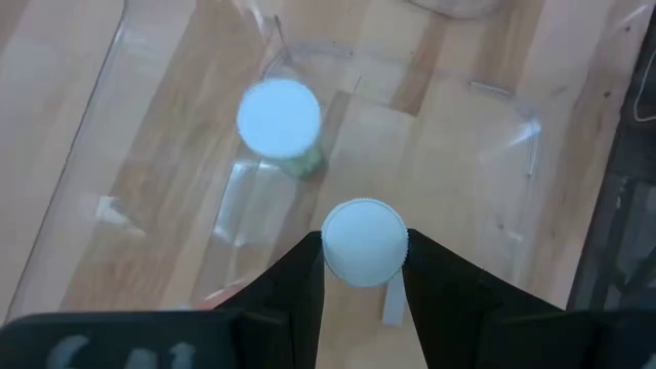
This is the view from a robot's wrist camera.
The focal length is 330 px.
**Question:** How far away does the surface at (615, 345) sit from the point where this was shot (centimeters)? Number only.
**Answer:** 3.5

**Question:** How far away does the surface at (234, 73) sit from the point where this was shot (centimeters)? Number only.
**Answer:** 16.9

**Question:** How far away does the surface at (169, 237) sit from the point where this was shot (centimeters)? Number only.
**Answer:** 16.0

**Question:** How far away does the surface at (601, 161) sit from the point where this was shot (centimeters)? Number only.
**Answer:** 16.0

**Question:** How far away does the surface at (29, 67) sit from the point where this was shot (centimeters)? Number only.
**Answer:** 17.1

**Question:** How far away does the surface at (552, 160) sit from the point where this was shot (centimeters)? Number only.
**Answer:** 16.0

